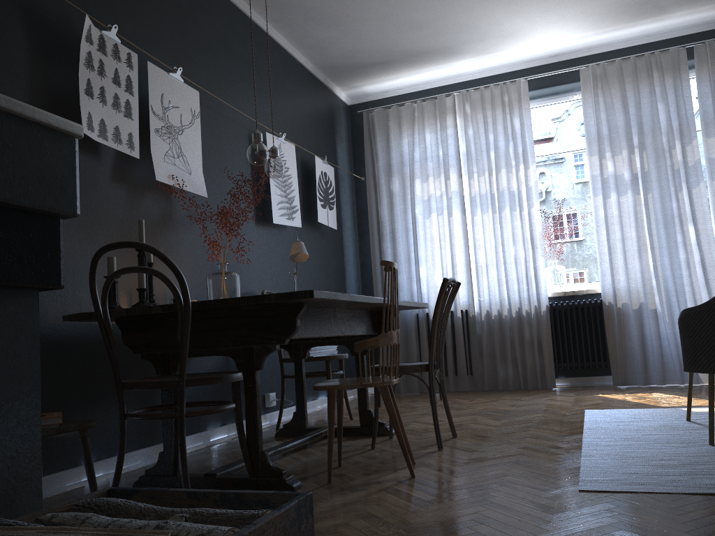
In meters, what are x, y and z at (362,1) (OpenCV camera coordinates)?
(0.04, -2.03, 4.53)

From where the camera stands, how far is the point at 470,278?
5625mm

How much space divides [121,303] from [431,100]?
12.7 feet

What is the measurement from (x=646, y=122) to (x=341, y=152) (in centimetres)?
273

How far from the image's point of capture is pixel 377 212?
6.01m

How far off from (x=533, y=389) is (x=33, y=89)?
4378mm

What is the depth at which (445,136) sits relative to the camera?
5.80 meters

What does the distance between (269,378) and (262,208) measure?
1.21 metres

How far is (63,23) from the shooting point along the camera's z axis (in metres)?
2.85

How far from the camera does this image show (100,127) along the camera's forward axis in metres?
2.87

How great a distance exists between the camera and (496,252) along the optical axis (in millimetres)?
5557

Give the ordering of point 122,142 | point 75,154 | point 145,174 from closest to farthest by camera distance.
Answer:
point 75,154 < point 122,142 < point 145,174

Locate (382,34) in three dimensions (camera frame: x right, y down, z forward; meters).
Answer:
(0.21, -1.99, 5.06)

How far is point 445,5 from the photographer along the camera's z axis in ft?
15.4

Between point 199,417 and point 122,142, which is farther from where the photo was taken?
point 199,417

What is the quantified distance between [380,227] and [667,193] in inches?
98.5

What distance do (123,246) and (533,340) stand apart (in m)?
4.12

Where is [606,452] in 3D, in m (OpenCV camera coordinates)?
(1.04, 0.73, 2.58)

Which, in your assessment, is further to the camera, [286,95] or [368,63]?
[368,63]

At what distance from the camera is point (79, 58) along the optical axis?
2.92 metres

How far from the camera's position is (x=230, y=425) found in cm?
375

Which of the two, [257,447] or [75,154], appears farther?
[257,447]

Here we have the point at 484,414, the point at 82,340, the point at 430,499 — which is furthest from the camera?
the point at 484,414
